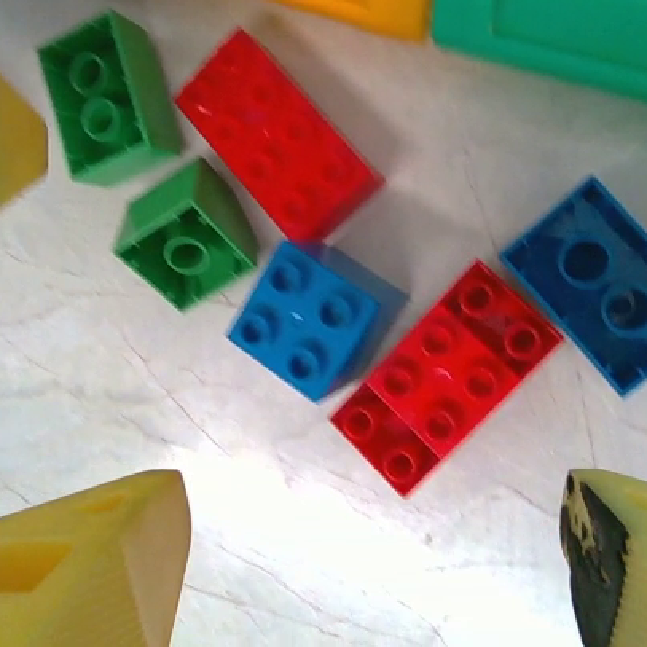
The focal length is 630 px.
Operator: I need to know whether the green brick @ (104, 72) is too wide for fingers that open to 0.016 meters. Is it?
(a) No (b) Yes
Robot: (b)
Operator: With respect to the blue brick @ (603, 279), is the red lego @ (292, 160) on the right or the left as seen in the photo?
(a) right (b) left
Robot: (b)
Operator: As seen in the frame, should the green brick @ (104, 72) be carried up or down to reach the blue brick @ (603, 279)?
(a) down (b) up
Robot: (a)
